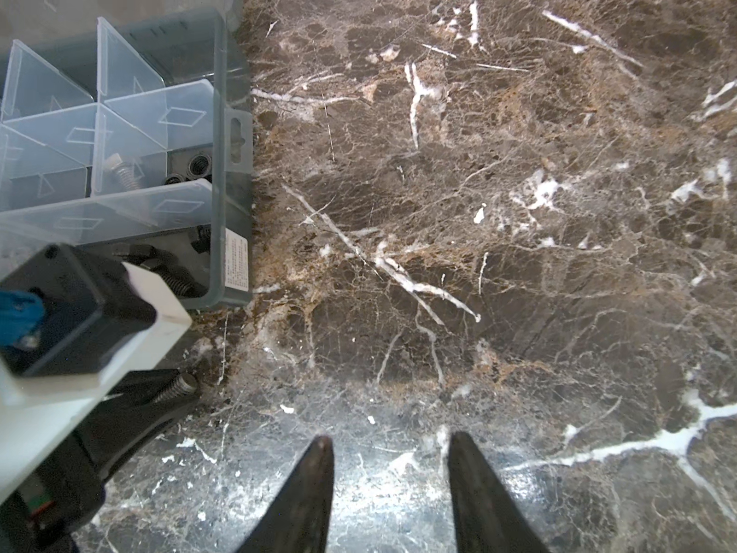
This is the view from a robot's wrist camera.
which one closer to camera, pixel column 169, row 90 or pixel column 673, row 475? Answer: Pixel column 673, row 475
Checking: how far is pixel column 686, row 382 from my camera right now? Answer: ~7 inches
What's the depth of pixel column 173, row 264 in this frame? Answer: ~10 inches
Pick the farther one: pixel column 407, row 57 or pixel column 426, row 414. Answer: Pixel column 407, row 57
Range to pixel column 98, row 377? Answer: ~5 inches
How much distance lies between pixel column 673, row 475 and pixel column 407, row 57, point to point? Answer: ~13 inches
